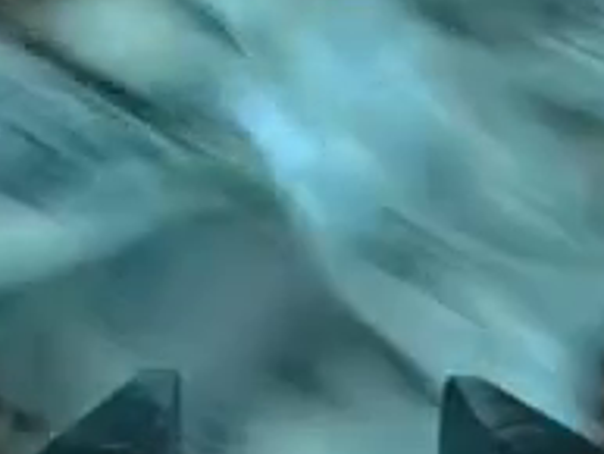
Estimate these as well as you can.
> How far apart, point to point, are the spot at (273,311) and the spot at (314,273)? Report lengths in mm.
8 millimeters.
> Please identify which of the spot at (467,205) and the spot at (142,427) is nearest the camera.
The spot at (142,427).
> What's the camera depth reading for the spot at (439,195)? Report lengths in mm.
133 millimeters.
> What is the Euclidean distance between the spot at (142,427) and the spot at (549,79)? Report lengths in mm.
74 millimeters.
